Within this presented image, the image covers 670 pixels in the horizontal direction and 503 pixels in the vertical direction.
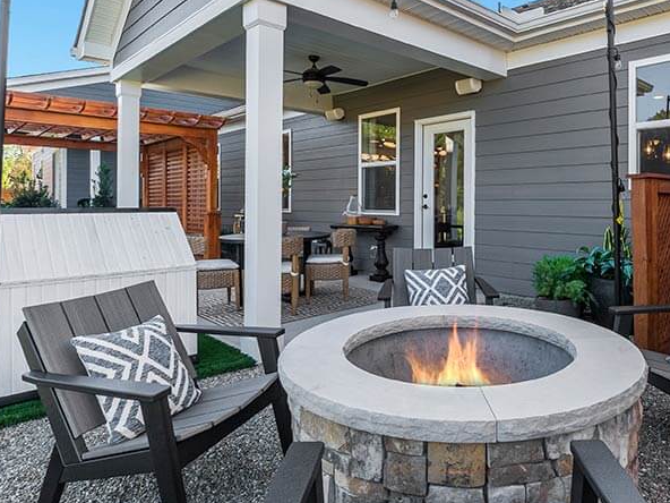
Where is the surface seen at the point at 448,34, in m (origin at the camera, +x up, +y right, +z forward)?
(2.17, 1.14, 4.77)

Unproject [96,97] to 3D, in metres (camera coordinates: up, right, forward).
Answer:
(3.32, -4.92, 11.57)

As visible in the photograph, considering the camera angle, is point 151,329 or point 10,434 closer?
point 151,329

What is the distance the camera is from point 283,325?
484 centimetres

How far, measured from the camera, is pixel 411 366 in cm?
257

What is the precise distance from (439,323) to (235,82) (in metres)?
5.71

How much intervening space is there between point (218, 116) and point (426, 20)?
5734 millimetres

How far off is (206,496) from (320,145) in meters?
6.79

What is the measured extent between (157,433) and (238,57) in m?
5.02

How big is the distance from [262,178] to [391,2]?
74.7 inches

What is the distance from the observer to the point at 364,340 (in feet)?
7.85

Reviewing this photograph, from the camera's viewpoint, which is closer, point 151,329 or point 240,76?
point 151,329

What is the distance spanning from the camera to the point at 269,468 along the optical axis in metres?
2.52

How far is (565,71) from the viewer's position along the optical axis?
4.91 m

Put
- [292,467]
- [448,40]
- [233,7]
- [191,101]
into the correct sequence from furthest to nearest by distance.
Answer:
[191,101]
[448,40]
[233,7]
[292,467]

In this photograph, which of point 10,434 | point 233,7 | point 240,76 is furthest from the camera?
point 240,76

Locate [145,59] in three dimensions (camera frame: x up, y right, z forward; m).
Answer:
(2.05, -1.94, 5.62)

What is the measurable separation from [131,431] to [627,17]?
4962 millimetres

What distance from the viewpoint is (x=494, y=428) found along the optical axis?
1.37m

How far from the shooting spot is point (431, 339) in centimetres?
259

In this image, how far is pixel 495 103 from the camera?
18.6 feet

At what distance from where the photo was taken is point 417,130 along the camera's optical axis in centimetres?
665
